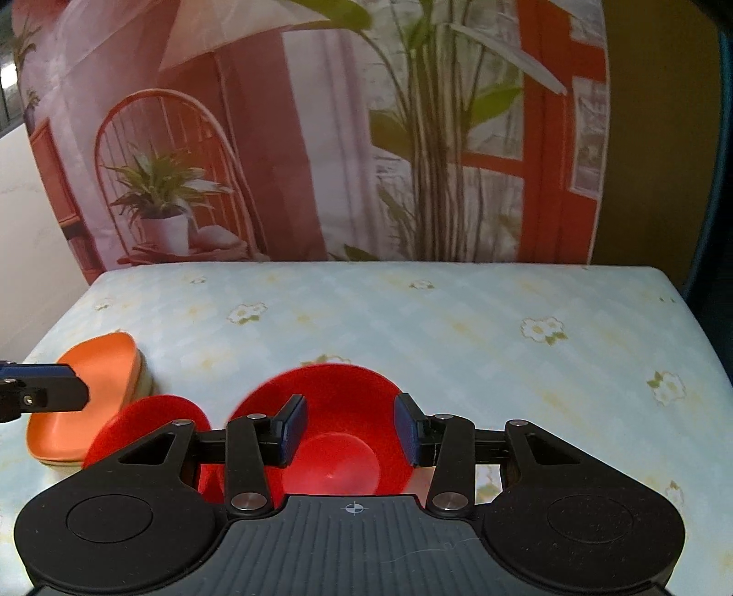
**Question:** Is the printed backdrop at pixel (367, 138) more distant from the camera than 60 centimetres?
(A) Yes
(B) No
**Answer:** B

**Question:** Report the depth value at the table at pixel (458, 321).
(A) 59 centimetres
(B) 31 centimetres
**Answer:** B

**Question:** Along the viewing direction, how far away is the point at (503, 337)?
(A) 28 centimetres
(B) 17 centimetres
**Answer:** A

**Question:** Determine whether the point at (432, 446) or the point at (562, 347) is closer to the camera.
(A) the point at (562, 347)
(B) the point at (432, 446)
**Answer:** B

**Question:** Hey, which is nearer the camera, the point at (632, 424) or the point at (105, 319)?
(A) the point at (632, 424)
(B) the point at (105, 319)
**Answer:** A

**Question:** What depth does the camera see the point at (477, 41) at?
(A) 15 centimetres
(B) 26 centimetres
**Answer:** B

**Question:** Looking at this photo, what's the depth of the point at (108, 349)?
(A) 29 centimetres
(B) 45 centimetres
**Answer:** A

